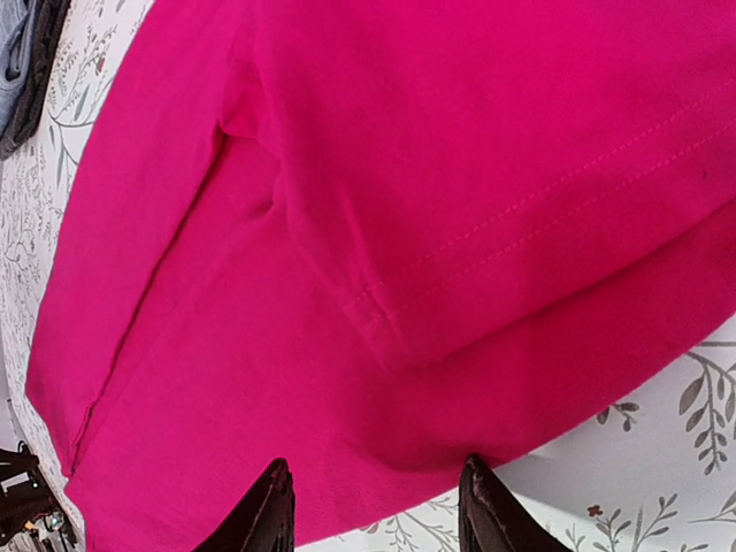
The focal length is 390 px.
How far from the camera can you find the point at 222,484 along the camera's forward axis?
14.2 centimetres

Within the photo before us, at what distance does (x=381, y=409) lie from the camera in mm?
102

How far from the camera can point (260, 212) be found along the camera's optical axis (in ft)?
0.385

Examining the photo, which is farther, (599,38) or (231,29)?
(231,29)

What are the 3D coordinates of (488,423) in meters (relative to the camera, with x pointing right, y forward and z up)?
(0.029, 0.089, -0.037)

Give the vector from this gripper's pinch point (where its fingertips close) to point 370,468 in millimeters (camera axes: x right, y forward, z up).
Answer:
(-1, 13, -5)

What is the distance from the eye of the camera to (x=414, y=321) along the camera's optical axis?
0.284 feet

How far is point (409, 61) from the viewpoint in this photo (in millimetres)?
84

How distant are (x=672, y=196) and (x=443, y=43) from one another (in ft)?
0.205

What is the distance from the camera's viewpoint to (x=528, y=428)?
8.5 cm

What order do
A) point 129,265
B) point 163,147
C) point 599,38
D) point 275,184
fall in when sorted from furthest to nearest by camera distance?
point 129,265 → point 163,147 → point 275,184 → point 599,38

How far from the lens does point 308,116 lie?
9.0 centimetres

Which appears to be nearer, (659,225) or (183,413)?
(659,225)

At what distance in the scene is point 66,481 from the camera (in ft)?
1.046

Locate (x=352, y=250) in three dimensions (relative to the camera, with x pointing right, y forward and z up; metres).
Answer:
(-0.004, 0.088, 0.005)

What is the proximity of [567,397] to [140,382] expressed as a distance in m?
0.184

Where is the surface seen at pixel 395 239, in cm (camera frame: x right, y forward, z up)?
(0.6, 8.7, 0.8)

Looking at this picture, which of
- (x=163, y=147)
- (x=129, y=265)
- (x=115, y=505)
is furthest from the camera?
(x=115, y=505)

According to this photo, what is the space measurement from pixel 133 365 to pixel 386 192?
16.4 cm

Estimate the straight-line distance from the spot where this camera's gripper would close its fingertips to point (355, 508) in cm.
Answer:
3.1

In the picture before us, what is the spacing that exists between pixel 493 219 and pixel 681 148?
0.151 ft

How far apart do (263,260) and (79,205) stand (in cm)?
16.1

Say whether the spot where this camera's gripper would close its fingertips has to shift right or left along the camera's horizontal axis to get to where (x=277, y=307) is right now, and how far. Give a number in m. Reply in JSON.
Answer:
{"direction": "left", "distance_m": 0.029}

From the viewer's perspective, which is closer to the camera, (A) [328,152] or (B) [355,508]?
(A) [328,152]

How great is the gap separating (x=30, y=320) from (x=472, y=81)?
45.1 cm

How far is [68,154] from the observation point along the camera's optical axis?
219 millimetres

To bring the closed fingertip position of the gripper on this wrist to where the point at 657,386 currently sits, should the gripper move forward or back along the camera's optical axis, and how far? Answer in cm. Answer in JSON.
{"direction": "back", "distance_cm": 2.0}
